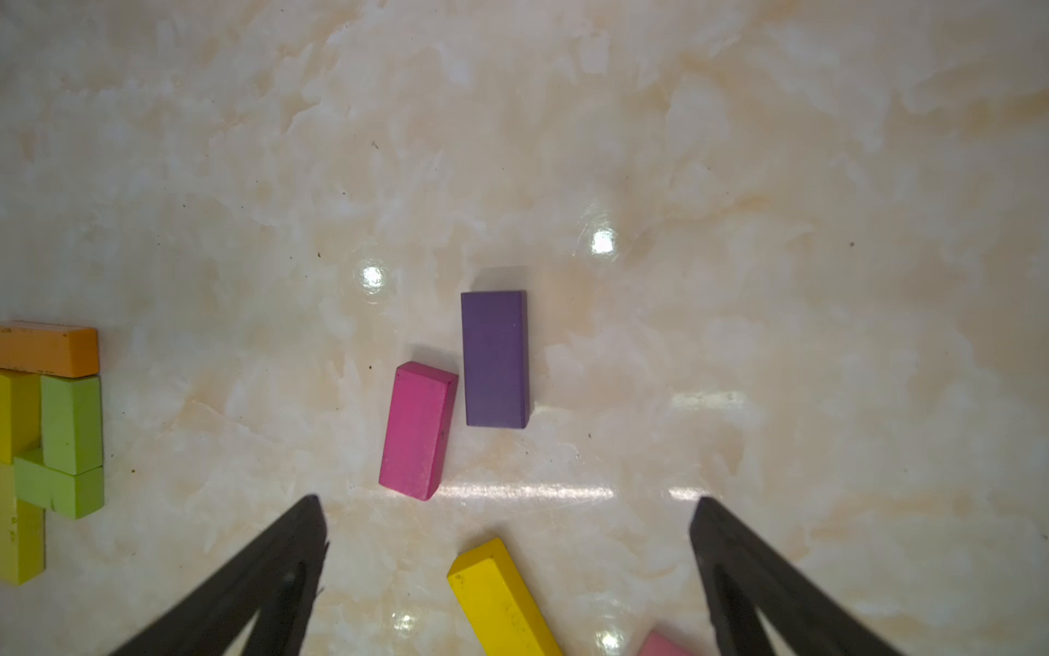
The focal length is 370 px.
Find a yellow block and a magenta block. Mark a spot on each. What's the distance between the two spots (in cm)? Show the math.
Yellow block: at (497, 602), depth ≈ 18.2 cm
Magenta block: at (424, 386), depth ≈ 18.3 cm
Difference in the image plane ≈ 10.7 cm
Depth difference = 18.3 - 18.2 = 0.1 cm
Total distance = sqrt(difference in the image plane^2 + depth difference^2) = sqrt(10.7^2 + 0.1^2) = 10.7 cm
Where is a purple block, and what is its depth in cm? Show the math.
Position in the image: (493, 310)
Opposite edges: (463, 361), (527, 359)
Span in pixels = sqrt((527 - 463)^2 + (361 - 359)^2) = 64 px
Real span ≈ 3.0 cm
Distance from the camera = focal length * real span / span in pixels = 370 * 3.0 / 64 = 17.3 cm
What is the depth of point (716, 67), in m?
0.160
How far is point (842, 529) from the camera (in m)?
0.162
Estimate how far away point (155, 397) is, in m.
0.243
